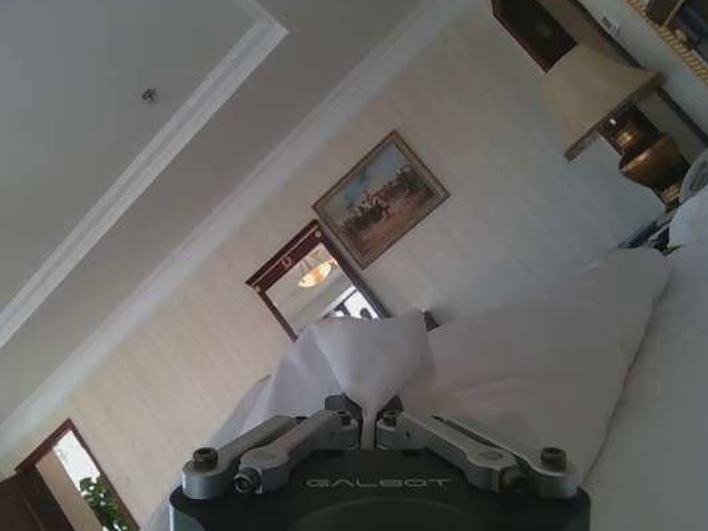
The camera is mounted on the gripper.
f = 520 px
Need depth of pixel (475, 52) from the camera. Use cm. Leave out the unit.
343
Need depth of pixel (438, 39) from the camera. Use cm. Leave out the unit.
349
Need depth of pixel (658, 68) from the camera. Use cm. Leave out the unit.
199
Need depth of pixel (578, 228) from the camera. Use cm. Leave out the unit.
329
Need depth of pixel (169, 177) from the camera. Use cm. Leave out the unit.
319
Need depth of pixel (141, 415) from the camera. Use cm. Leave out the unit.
434
